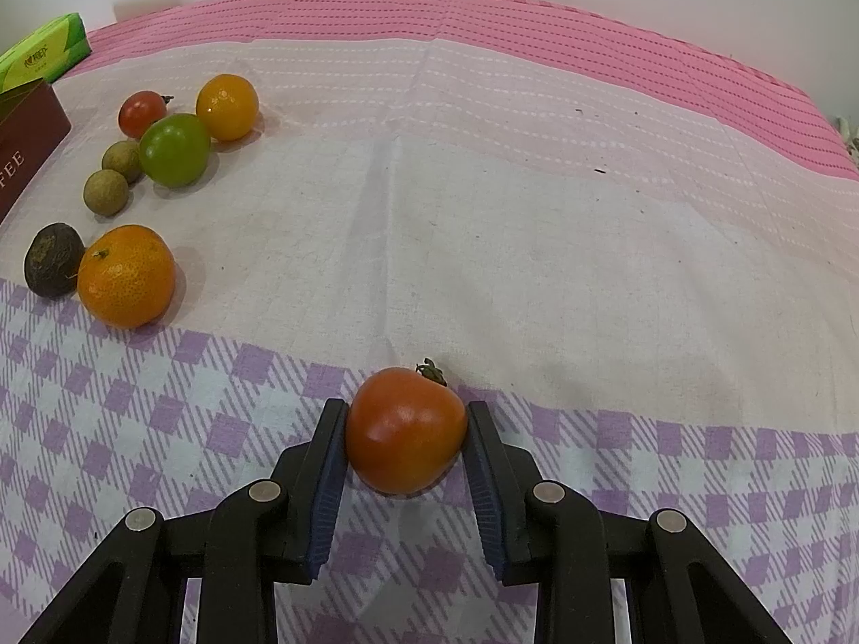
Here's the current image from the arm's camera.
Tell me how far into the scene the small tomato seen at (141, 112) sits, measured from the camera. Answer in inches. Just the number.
7.6
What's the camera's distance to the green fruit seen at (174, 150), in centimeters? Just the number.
16.4
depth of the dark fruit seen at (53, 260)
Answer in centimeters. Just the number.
13.9
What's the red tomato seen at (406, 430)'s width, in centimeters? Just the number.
3.3
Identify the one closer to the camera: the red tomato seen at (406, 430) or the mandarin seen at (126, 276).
red tomato
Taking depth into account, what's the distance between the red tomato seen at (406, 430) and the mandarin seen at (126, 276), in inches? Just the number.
4.2
